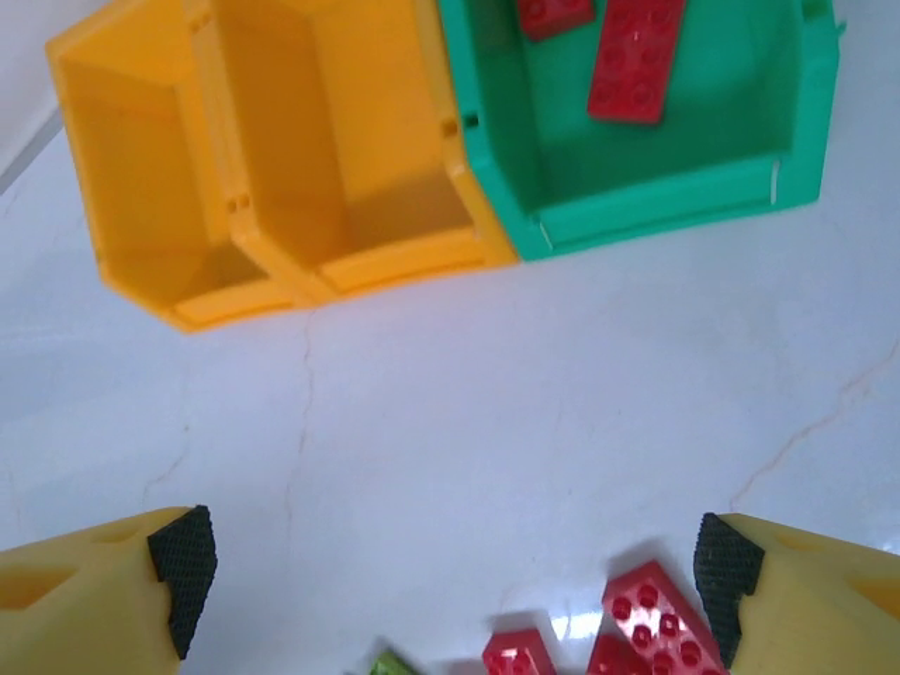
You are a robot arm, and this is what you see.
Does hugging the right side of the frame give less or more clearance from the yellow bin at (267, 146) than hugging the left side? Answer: more
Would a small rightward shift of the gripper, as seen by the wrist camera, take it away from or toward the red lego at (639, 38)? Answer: toward
